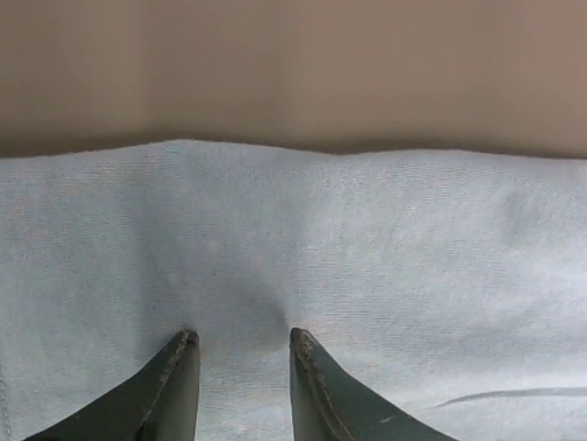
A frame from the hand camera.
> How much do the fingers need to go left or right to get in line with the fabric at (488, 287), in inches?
3.0 in right
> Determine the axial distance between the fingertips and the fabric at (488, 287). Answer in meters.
0.023 m
